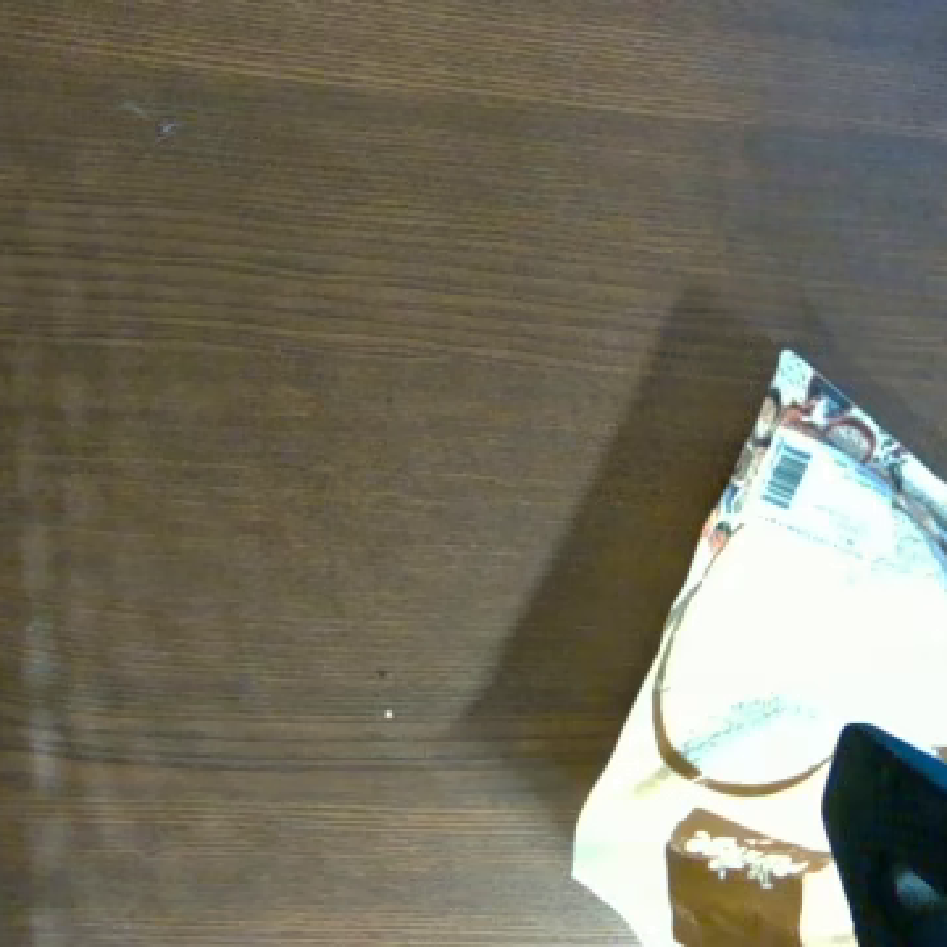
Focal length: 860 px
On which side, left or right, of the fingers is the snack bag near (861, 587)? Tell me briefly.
Right, as far as I can tell.

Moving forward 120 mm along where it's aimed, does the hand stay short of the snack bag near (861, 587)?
Yes

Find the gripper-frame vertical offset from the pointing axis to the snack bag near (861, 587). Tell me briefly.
Shift 104 mm down.

